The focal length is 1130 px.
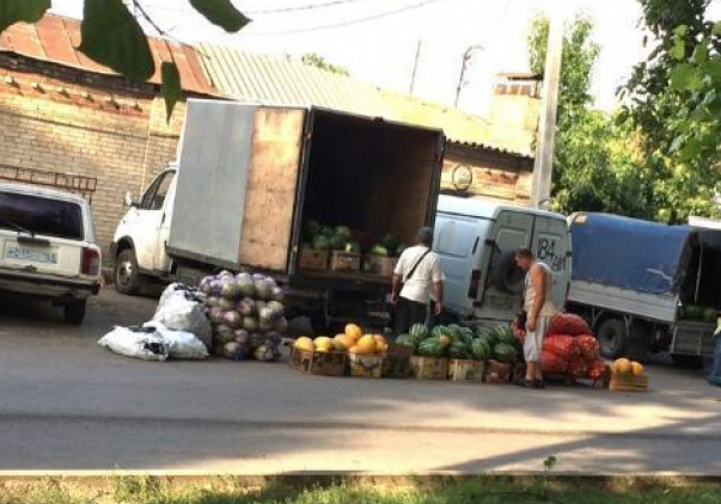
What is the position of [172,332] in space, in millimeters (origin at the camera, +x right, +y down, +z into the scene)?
(-2184, 940, 13229)

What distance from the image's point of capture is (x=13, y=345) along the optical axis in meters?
12.7

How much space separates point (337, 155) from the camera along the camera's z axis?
693 inches

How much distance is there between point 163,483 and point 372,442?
3015mm

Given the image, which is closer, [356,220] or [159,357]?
[159,357]

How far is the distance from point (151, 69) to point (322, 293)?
45.5 feet

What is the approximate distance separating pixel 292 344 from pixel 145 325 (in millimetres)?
1820

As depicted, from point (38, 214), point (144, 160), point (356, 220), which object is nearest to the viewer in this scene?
point (38, 214)

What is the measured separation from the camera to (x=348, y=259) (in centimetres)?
1548

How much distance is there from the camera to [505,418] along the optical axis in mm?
11632

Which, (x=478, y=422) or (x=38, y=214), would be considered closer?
(x=478, y=422)

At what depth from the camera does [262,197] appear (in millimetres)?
15590

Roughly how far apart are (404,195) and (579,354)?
3.71 meters

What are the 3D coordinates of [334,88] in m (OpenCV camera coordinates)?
(-0.64, -3.98, 27.55)

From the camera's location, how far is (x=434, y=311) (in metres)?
15.6

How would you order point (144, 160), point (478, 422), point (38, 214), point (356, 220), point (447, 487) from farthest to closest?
point (144, 160)
point (356, 220)
point (38, 214)
point (478, 422)
point (447, 487)

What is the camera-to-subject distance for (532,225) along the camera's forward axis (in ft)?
59.5

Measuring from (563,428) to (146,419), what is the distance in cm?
441

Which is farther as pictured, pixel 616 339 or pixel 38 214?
pixel 616 339

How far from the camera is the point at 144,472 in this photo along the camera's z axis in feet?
22.4

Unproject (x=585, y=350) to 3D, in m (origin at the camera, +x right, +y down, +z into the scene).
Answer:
(3.04, 1.34, 15.23)

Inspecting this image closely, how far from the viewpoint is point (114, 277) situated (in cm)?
1998

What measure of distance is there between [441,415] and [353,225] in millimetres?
6760
